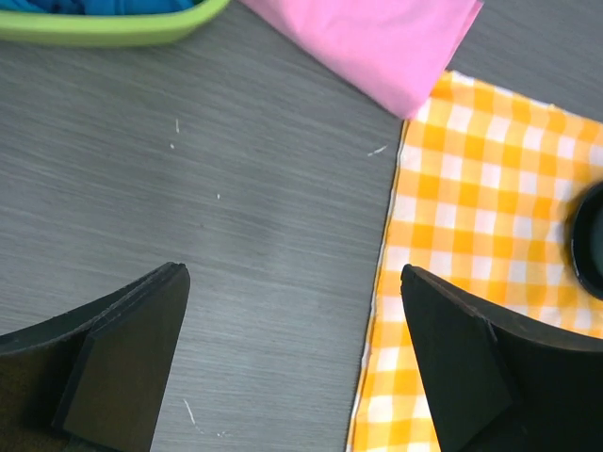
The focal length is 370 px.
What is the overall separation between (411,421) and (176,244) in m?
0.292

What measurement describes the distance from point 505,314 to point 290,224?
0.254m

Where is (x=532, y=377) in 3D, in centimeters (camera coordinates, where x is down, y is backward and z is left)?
(2.7, -6.7, -4.2)

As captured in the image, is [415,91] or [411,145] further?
[411,145]

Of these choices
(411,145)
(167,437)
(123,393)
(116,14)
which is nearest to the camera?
(123,393)

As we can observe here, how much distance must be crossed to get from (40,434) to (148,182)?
25.6 centimetres

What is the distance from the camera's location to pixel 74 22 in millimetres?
213

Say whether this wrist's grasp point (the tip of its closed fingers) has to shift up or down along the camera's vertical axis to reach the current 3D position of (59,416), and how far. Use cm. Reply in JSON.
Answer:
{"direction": "down", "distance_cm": 1.8}

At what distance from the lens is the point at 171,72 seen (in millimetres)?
304

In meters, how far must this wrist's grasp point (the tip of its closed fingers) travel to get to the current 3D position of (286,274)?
0.190

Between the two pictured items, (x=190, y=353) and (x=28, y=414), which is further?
(x=190, y=353)

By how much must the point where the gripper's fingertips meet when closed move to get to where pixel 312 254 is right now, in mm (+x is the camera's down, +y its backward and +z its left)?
(7, -195, -13)

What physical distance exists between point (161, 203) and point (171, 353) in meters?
0.198

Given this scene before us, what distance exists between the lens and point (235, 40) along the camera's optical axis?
318mm

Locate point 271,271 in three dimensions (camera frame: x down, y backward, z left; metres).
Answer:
(0.039, -0.334, 0.027)

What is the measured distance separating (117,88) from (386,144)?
9.59 inches

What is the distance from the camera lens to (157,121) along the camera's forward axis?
301 millimetres

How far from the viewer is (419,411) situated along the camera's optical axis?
0.378 m

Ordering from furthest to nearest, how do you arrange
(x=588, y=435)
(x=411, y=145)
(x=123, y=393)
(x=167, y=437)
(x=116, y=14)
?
1. (x=411, y=145)
2. (x=167, y=437)
3. (x=116, y=14)
4. (x=123, y=393)
5. (x=588, y=435)

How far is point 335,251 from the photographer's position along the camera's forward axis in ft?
1.153

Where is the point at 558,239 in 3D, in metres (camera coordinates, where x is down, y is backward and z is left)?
(0.014, -0.428, -0.299)

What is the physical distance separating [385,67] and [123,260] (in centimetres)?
27.3

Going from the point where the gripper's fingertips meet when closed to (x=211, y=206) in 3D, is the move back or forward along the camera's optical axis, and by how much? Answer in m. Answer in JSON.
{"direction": "forward", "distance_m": 0.167}

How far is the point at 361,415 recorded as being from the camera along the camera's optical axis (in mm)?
358

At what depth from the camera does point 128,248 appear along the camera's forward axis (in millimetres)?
298

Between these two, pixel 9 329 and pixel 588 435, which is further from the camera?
pixel 9 329

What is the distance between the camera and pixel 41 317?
0.920 ft
